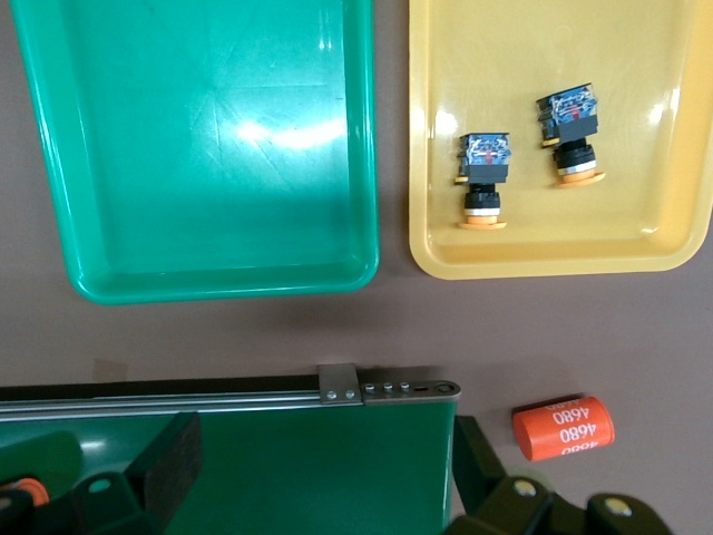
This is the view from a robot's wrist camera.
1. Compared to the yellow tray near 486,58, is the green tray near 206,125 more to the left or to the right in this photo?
left
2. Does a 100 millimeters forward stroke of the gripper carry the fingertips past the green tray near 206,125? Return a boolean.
false
